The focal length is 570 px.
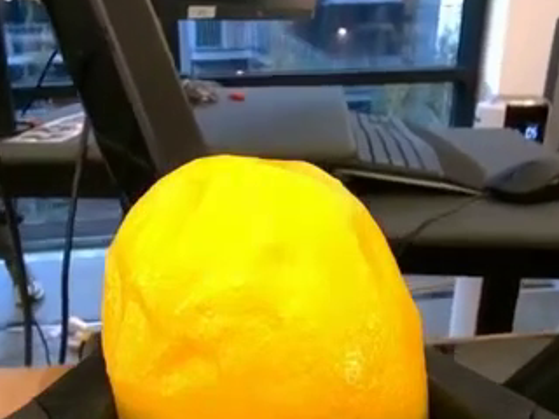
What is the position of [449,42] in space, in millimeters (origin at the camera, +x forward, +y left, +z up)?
(3045, -850, 839)

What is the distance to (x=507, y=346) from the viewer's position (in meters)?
0.452

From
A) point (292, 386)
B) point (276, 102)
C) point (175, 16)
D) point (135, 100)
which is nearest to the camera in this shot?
point (292, 386)

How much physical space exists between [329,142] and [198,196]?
0.547 metres

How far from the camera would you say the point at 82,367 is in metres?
0.083

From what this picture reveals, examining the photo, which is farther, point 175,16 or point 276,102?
point 276,102

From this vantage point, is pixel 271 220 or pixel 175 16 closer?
pixel 271 220

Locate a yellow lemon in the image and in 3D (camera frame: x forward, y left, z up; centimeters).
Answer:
(266, 357), at (7.3, 0.2, -1.9)

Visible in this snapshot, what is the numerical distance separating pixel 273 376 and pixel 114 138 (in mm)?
219

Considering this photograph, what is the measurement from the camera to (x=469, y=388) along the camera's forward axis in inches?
3.16

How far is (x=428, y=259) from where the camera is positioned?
0.567 meters

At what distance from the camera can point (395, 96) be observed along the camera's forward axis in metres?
3.035

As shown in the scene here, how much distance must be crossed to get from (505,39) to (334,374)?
297.2 cm

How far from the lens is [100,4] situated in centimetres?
25.8

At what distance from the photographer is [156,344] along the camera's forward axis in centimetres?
7.6

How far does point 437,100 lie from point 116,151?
2.982 meters

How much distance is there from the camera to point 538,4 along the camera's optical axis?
8.981 feet

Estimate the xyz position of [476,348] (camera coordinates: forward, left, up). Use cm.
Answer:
(45.0, -15.2, -10.9)
